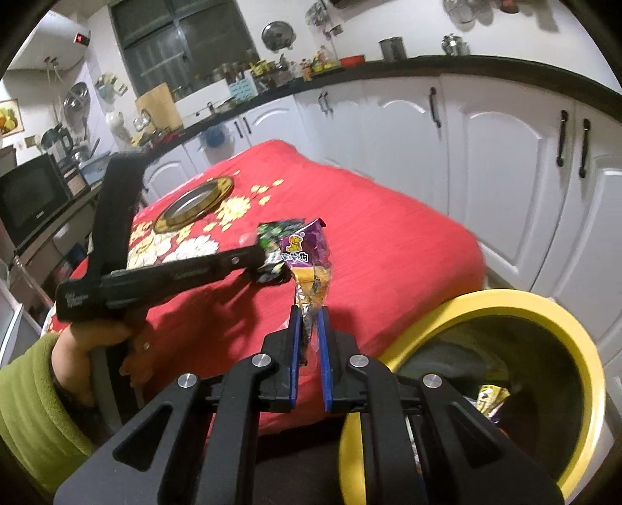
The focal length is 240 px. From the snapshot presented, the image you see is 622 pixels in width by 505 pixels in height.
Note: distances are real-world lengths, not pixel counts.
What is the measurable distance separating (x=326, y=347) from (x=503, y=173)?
2.113 feet

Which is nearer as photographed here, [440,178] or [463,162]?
[463,162]

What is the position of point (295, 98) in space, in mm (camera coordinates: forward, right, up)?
(1381, -97, 1078)

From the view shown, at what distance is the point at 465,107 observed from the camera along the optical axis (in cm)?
42.9

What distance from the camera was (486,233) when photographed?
1.938ft

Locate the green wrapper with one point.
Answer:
(274, 233)

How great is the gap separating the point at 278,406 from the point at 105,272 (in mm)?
124

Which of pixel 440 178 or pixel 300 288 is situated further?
pixel 440 178

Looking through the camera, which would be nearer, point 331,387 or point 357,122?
point 331,387

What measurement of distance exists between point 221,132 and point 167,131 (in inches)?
28.39

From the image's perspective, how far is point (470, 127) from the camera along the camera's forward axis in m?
0.456

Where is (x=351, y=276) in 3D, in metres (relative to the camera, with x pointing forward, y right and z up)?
(0.193, 0.034, -0.018)

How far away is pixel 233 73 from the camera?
1545 mm

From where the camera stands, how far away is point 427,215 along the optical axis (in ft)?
0.755

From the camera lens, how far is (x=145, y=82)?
1.339m

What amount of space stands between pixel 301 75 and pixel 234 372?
2.228m

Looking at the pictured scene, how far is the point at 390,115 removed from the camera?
28.83 inches

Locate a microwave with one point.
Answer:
[31, 198]

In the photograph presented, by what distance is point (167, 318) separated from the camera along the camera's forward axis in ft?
0.719

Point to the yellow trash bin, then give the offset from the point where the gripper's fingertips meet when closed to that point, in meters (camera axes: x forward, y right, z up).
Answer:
(505,311), offset (0.046, 0.197, -0.020)
